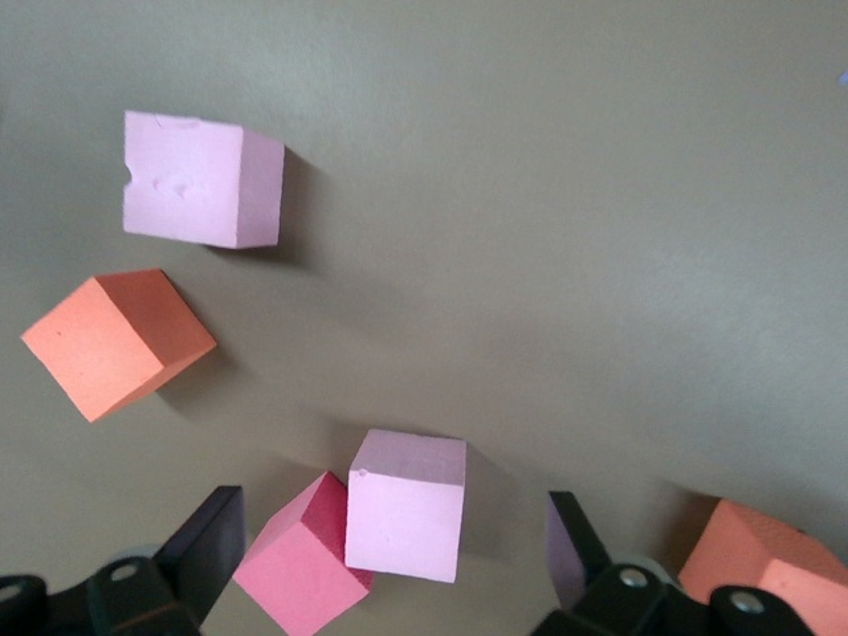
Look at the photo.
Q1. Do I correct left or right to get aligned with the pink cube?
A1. left

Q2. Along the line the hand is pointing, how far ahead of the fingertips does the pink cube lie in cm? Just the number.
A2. 10.4

